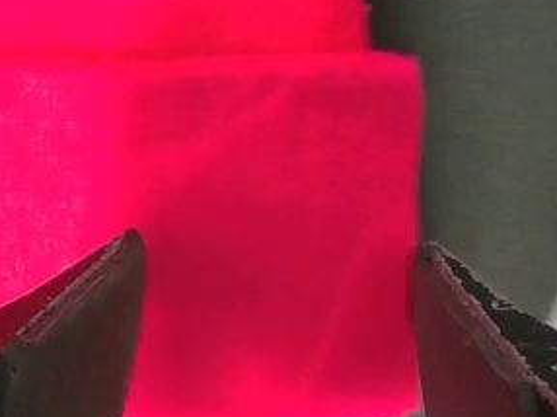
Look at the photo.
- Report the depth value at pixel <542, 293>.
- 17.5 centimeters
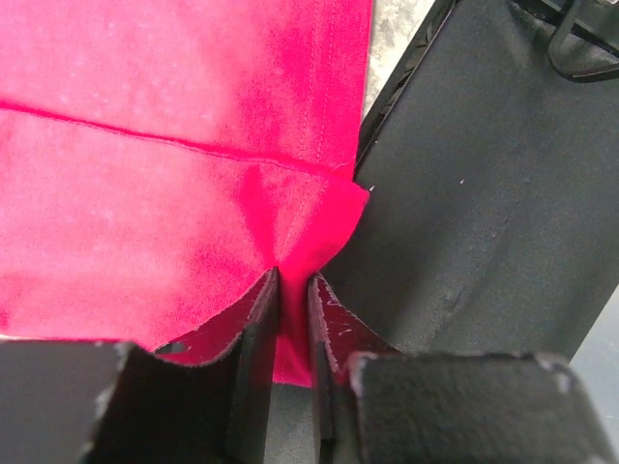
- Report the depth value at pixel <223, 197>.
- 14.9 centimeters
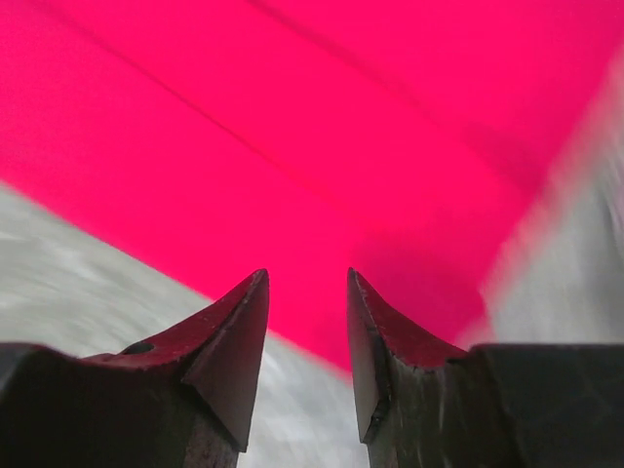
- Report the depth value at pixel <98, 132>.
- 21.0 centimeters
